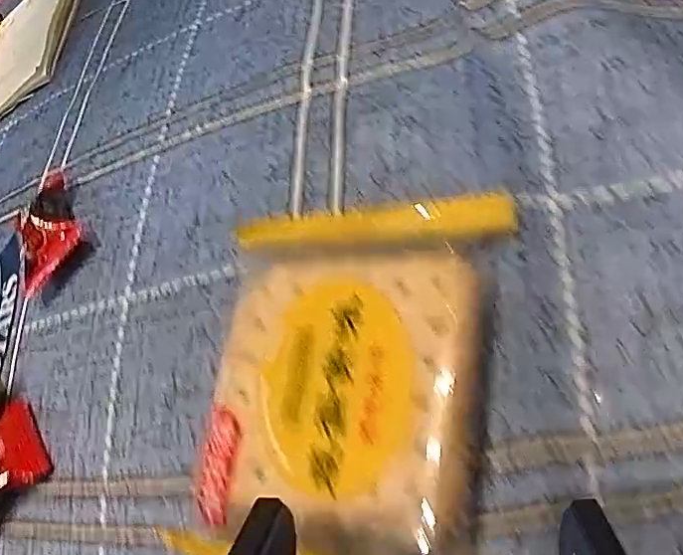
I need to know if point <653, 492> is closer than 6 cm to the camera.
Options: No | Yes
No
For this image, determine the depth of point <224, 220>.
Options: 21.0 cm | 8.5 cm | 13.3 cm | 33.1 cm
21.0 cm
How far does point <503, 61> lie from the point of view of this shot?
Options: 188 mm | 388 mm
188 mm
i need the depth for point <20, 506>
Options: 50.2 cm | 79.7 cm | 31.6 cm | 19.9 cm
19.9 cm
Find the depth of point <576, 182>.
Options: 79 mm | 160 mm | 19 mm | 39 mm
160 mm
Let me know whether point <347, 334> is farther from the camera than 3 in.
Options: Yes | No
Yes
